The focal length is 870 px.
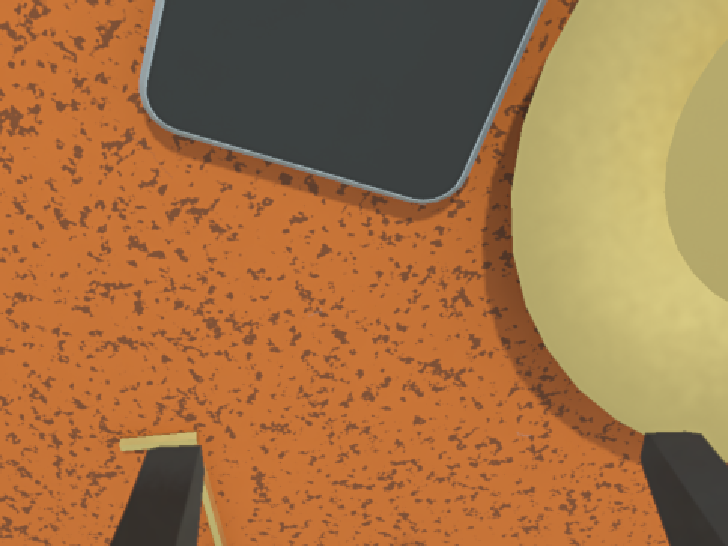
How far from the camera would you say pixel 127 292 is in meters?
0.23

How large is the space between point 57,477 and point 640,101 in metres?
0.19

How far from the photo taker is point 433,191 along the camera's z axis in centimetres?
20.4

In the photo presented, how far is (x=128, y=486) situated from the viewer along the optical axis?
0.26 meters

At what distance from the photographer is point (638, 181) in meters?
0.20

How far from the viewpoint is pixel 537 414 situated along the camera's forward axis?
25.3cm

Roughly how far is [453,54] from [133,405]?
133 millimetres

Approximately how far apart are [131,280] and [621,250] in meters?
0.12

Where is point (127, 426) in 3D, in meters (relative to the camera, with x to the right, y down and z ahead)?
(-0.069, 0.045, 0.250)

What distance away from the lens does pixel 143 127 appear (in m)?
0.20

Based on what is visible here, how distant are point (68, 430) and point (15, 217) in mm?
71

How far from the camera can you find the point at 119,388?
24.2cm

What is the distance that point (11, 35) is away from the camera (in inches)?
7.43

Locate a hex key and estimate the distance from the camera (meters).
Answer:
(208,498), 0.261 meters

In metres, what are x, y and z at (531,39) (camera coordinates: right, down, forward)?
(0.037, -0.051, 0.194)
